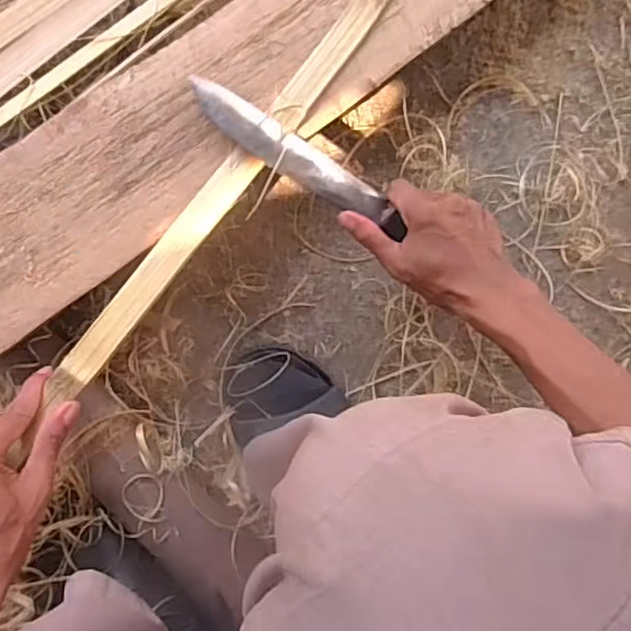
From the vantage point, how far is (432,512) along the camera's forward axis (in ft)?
0.533

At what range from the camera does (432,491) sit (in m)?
0.166

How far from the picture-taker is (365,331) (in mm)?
615

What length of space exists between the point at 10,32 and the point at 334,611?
52.3cm

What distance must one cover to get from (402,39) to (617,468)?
432 mm

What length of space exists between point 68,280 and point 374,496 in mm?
364

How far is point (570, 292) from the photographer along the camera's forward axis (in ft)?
2.148

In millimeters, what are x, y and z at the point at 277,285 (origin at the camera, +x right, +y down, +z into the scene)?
(-42, -33, 595)

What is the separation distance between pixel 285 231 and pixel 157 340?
0.163 m

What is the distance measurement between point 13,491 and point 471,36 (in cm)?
58.4

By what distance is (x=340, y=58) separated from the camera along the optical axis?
0.499 m

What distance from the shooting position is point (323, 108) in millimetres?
500

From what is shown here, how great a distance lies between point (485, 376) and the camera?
634mm

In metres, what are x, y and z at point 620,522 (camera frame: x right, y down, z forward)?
(0.074, 0.050, 0.167)

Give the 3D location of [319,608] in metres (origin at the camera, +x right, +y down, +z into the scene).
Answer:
(-0.001, 0.074, 0.164)

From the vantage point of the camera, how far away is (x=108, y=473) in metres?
0.510

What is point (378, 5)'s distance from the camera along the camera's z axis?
50.2 cm

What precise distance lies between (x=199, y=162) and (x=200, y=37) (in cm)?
10.2
